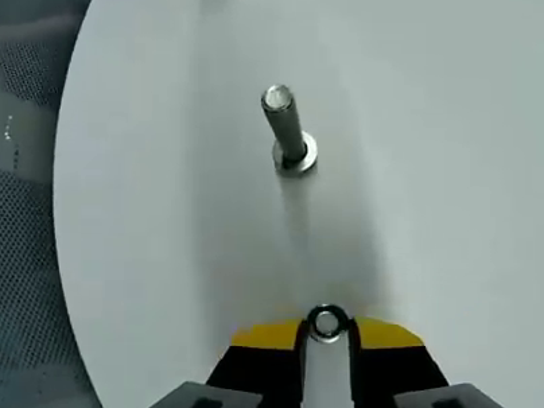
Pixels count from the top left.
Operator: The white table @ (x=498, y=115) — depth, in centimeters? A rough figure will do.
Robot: 12
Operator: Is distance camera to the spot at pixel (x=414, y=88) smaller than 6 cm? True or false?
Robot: False.
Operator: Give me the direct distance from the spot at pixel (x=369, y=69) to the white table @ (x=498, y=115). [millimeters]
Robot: 82
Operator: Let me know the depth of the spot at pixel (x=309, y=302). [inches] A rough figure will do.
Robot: 5
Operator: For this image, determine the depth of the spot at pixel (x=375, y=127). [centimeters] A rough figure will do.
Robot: 13
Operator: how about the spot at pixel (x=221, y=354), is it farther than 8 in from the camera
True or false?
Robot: False.
